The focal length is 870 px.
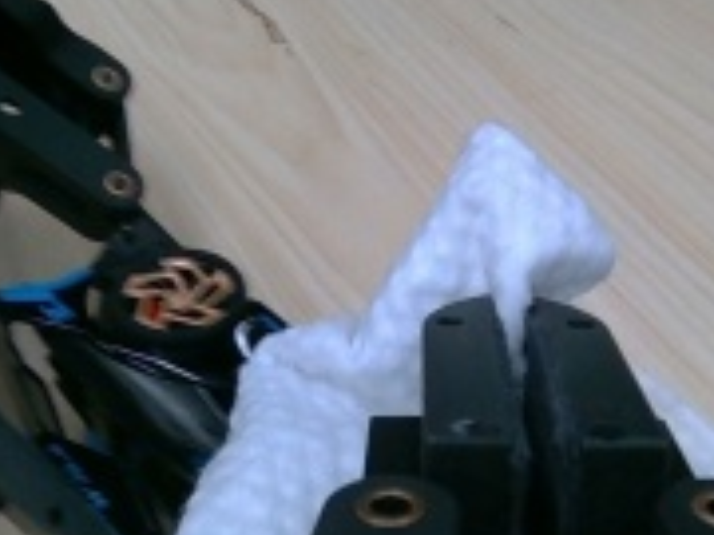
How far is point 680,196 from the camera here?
253mm

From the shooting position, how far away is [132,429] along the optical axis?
0.502 ft

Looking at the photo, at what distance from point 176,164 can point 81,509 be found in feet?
0.45

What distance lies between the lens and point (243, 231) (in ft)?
0.80

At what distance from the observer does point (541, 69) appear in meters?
0.30

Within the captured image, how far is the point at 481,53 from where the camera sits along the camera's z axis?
12.17 inches

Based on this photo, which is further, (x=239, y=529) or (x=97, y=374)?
(x=97, y=374)

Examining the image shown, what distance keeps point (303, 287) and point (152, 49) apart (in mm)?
127

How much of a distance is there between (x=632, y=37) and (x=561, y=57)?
0.107ft

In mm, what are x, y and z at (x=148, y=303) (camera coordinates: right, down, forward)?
(-36, 6, 153)

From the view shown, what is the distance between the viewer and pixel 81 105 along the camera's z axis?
6.97 inches

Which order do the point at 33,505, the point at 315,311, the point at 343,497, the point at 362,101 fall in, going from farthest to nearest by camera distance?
the point at 362,101 → the point at 315,311 → the point at 33,505 → the point at 343,497

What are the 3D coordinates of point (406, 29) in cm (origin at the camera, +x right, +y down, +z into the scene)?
(1.9, -8.7, 32.0)

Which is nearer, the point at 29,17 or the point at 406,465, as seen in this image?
the point at 406,465

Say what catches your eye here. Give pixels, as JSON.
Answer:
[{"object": "folded white wet wipe", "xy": [474, 279]}]

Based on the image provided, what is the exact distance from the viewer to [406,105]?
0.941ft

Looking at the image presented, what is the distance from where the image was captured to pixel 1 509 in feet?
0.49

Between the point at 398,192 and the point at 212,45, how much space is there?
0.329 ft
